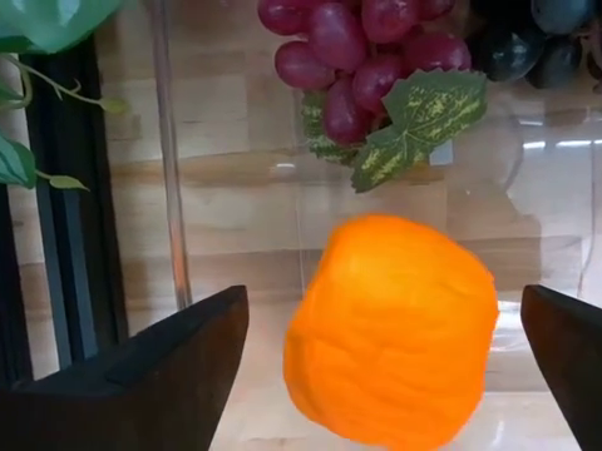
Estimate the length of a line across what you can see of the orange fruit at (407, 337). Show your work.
Actual size ≈ 5.4 cm
Edge pixels: (298, 305), (487, 362)
Size in pixels = √((487 - 298)² + (362 - 305)²) = 197 px
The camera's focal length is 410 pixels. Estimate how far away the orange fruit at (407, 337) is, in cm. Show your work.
Depth = focal length × actual size / size in pixels = 410 × 5.4 / 197 = 11.2 cm
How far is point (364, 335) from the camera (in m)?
0.11
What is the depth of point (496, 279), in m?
0.17
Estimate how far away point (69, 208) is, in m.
0.17
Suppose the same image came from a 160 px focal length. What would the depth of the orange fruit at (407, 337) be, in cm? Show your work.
Depth = focal length × actual size / size in pixels = 160 × 5.4 / 197 = 4.4 cm
